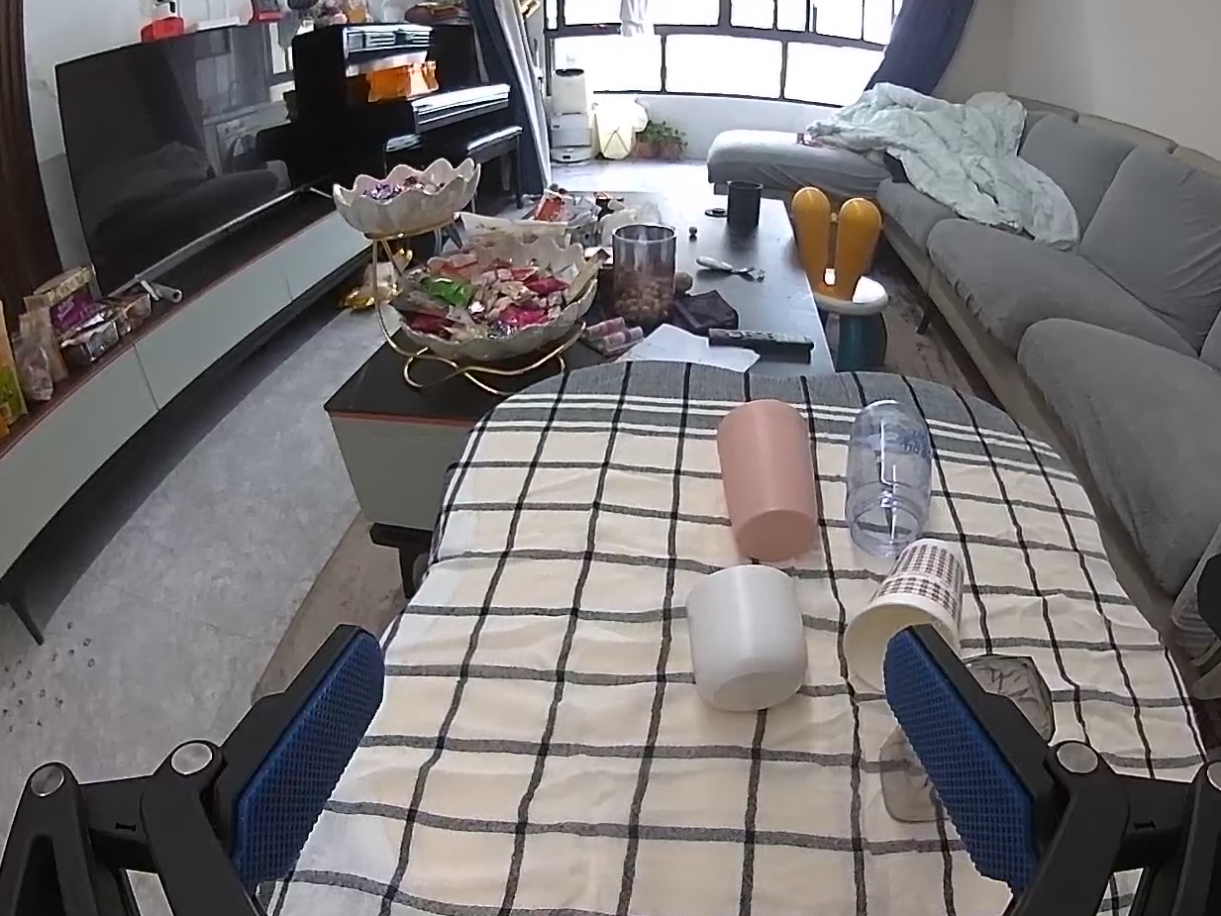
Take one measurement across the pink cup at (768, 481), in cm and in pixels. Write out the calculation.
Real size ≈ 6.6 cm
Endpoints: (723, 489), (813, 475)
Apparent size = sqrt((813 - 723)^2 + (489 - 475)^2) = 91 px
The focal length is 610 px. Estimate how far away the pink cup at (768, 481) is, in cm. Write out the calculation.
Distance from the camera = focal length * real size / apparent size = 610 * 6.6 / 91 = 44.2 cm
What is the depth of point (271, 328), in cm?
166.4
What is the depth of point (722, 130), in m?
4.243
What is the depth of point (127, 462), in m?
1.131
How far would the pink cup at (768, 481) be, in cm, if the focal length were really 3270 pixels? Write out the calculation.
Distance from the camera = focal length * real size / apparent size = 3270 * 6.6 / 91 = 237.2 cm
